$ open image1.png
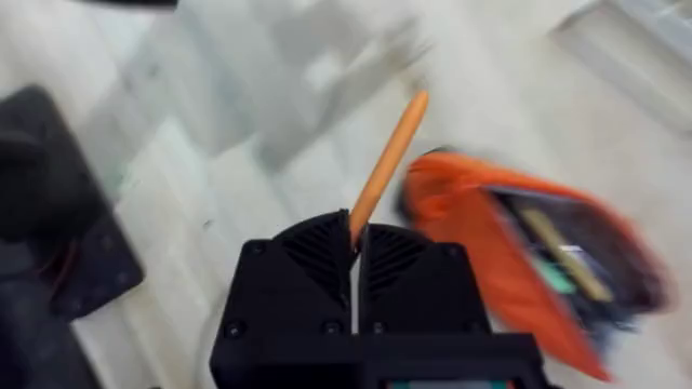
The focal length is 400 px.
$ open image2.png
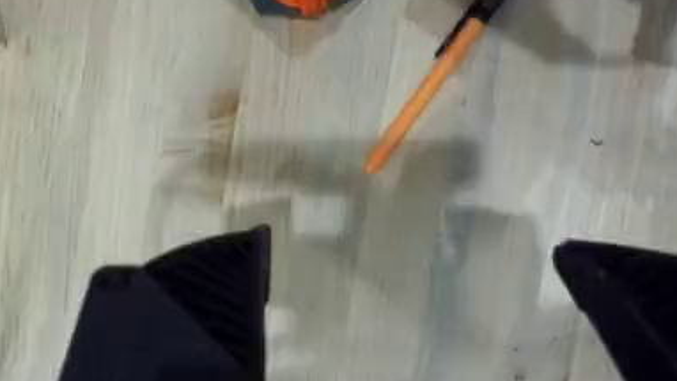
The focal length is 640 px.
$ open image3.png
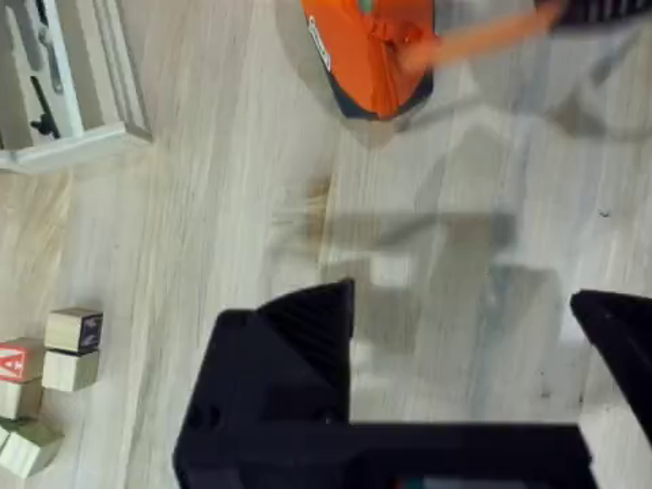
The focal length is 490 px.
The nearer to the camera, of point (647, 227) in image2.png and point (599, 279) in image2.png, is point (599, 279) in image2.png.
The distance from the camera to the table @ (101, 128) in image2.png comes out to 41.2 cm.
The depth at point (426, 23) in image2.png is 41.3 cm.
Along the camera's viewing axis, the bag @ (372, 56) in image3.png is 33.5 cm out.
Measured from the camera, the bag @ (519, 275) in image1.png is 30.1 cm away.
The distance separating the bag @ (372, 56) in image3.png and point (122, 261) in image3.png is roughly 27.9 cm.
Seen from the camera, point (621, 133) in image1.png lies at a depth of 40.1 cm.
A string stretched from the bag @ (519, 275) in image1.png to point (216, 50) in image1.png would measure 33.1 cm.
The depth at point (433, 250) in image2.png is 41.6 cm.
